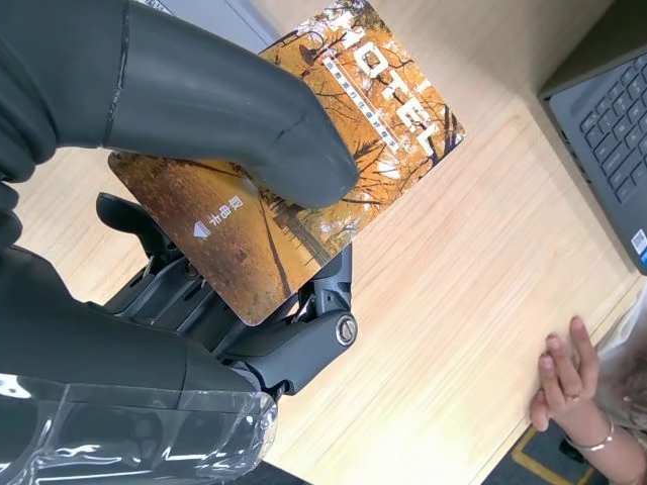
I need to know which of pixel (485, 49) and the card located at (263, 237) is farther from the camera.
pixel (485, 49)
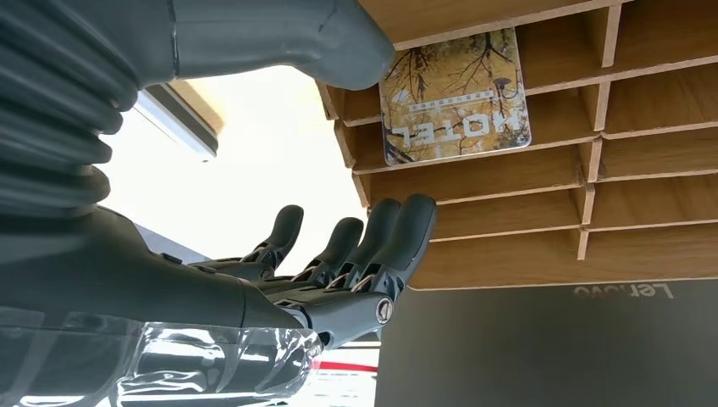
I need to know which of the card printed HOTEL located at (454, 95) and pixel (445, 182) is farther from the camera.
pixel (445, 182)
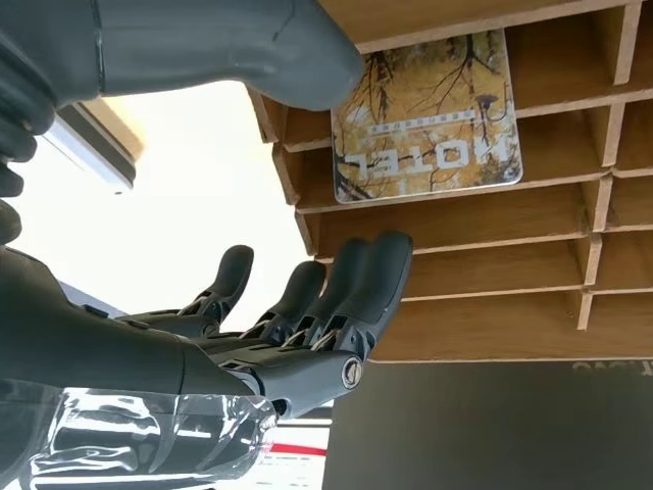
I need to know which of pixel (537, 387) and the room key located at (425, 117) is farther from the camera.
pixel (537, 387)
